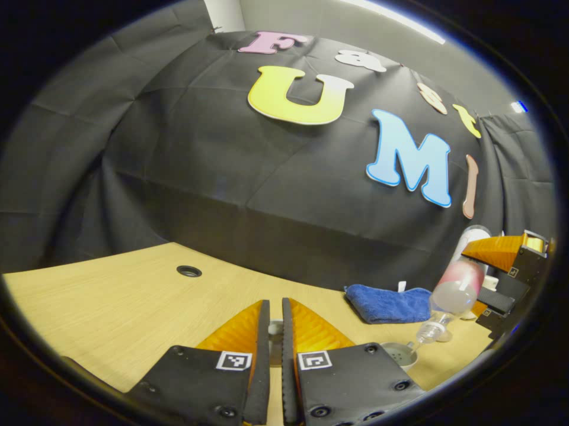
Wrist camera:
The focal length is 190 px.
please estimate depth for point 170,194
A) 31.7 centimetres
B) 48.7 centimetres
B) 48.7 centimetres

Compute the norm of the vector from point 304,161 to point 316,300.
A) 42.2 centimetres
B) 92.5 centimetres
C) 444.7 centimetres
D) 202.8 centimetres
A) 42.2 centimetres

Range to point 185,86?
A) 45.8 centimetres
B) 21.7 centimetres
A) 45.8 centimetres

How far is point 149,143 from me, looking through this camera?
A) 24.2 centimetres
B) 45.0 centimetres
B) 45.0 centimetres

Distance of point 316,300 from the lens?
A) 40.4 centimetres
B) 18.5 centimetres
A) 40.4 centimetres

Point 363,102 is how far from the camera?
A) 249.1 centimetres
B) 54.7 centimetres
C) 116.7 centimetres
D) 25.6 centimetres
B) 54.7 centimetres

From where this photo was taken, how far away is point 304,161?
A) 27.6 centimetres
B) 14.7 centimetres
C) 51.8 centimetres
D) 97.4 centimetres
C) 51.8 centimetres

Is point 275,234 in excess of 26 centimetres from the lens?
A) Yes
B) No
A) Yes

